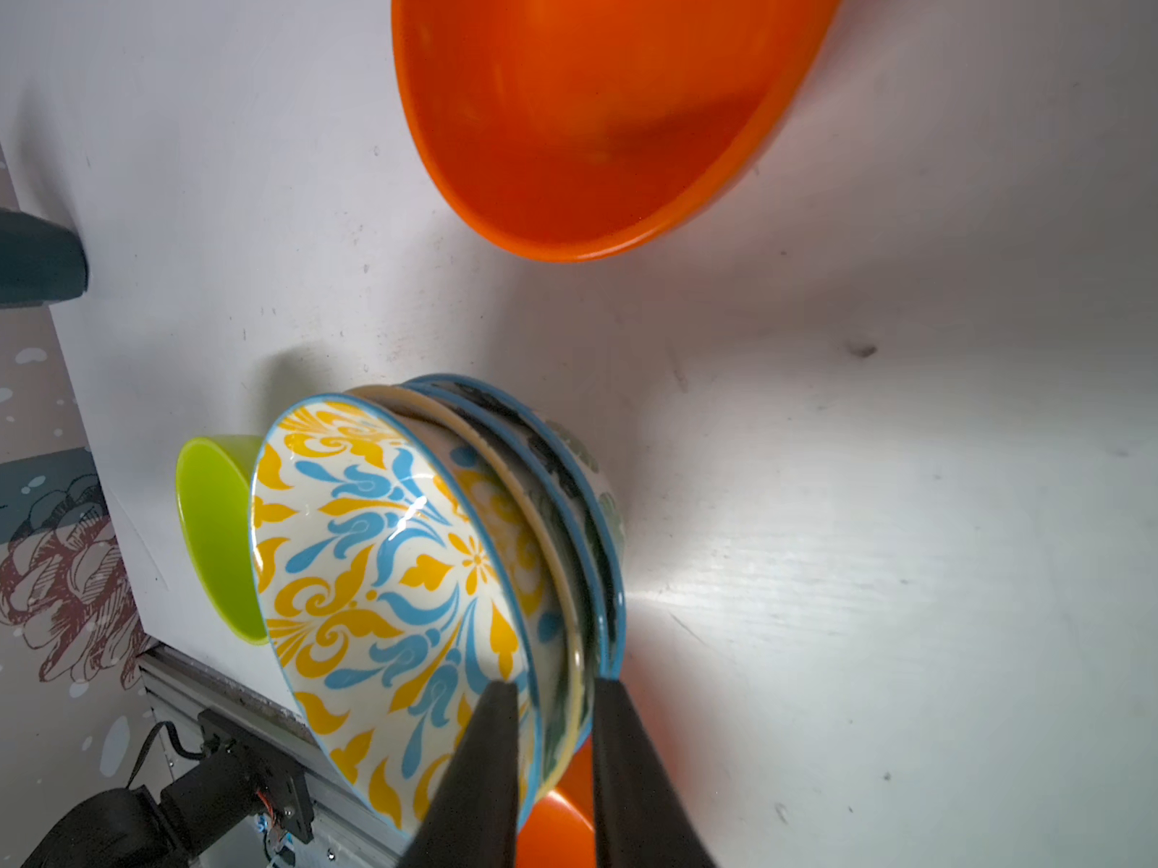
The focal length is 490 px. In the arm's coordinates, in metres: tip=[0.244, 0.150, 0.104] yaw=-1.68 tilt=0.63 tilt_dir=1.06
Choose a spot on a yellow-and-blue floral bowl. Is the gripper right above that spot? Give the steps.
Yellow-and-blue floral bowl: at (381, 570)
Spot straight below the gripper: (605, 644)
Offset right in the picture ≈ -0.100 m
Offset up in the picture ≈ -0.020 m (measured in the arm's xy plane; from this camera angle, the point appears above the landing spot)
Picture right, in the arm's axes = (cos(yaw), sin(yaw)) = (cos(-1.68), sin(-1.68)) = (-0.109, -0.994)
Picture up, in the arm's axes = (-sin(yaw), cos(yaw)) = (0.994, -0.109)
Move = offset right × picture right + offset up × picture up = -0.100 × (-0.109, -0.994) + (-0.020) × (0.994, -0.109) = (-0.009, 0.102) m
New position = tip + move = (0.244, 0.150) + (-0.009, 0.102) = (0.235, 0.252) m
Length of the move = √((-0.009)² + 0.102²) = 0.102 m
Lined up (within 0.02 m)? 0.102 ≥ 0.02, so no
